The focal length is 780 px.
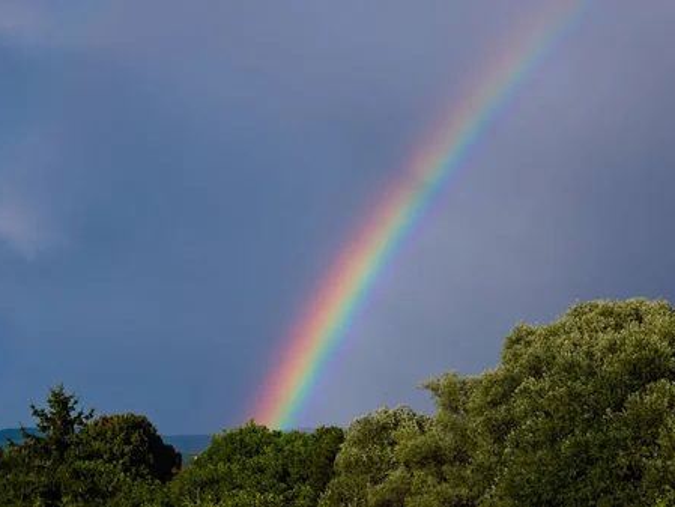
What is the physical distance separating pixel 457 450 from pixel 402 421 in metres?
10.6

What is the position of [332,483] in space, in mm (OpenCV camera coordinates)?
(-320, 17164, 58189)

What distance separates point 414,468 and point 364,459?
23.3ft

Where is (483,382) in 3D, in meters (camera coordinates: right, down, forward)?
(9.11, 8.07, 48.29)

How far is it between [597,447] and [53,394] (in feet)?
173

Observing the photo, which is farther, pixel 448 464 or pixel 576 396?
pixel 448 464

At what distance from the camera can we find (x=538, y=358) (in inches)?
1837

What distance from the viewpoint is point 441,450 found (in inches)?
2011

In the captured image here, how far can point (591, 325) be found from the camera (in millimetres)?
48715

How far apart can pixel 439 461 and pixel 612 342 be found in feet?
47.6

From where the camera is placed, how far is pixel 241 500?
51244 mm

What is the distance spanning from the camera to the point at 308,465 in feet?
224

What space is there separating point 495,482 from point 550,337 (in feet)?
32.3

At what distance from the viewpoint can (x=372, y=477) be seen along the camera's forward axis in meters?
57.3

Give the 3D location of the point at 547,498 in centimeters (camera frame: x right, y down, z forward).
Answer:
(1121, 1305, 4104)

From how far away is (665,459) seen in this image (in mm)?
37027

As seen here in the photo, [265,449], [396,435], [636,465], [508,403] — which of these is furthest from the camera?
[265,449]

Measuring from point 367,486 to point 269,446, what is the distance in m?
19.8

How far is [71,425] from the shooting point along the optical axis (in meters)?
74.1

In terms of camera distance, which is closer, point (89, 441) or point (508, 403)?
point (508, 403)

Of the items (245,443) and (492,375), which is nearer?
(492,375)

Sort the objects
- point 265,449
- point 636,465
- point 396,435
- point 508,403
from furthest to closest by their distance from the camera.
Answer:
point 265,449 > point 396,435 > point 508,403 > point 636,465

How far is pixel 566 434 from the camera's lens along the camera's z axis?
4183cm
